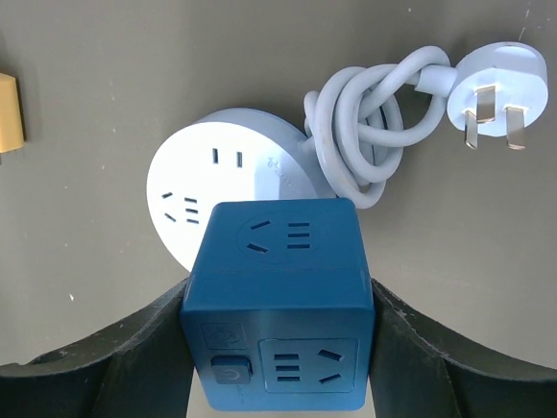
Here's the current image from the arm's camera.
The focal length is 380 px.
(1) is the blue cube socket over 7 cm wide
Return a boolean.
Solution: False
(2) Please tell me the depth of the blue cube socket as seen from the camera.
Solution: Approximately 10.8 cm
